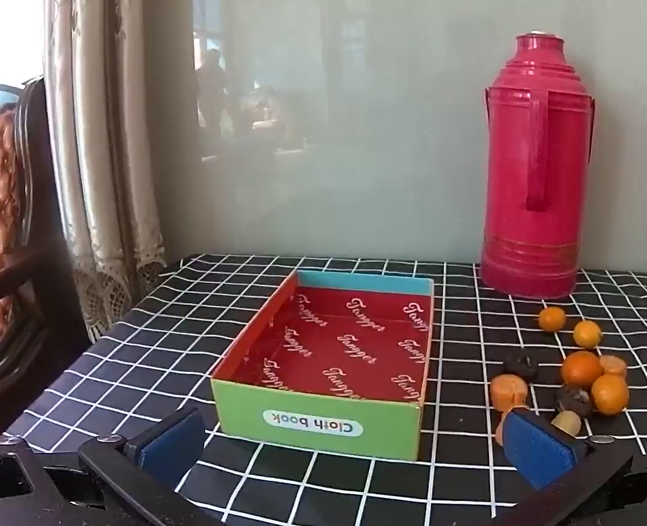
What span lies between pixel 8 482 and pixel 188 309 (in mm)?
536

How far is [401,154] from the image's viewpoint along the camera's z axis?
2.304 ft

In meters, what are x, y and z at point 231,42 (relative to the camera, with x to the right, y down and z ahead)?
(-0.162, -0.381, 0.708)

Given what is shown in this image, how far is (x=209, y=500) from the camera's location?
28.7 centimetres

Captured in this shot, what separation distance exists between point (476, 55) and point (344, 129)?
24.3 cm

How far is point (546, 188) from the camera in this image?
51.8 centimetres

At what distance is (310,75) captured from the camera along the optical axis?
697 millimetres

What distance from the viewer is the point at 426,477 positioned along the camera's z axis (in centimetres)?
30.1

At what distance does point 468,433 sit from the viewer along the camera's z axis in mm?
343

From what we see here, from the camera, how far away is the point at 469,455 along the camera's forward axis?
31.8 cm

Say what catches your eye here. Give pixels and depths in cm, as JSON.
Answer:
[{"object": "open cardboard box", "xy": [319, 423], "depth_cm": 32.2}]

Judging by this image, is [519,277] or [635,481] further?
[519,277]

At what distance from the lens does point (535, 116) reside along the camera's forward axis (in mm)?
471

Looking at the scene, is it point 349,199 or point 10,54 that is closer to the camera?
point 349,199

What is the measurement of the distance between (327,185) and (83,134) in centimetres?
41.8

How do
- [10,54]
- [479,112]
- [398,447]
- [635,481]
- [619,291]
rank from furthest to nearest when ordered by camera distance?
[10,54]
[479,112]
[619,291]
[398,447]
[635,481]

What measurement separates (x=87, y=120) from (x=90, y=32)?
0.150m

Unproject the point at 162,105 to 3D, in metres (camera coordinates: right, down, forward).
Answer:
(-0.300, -0.295, 0.771)
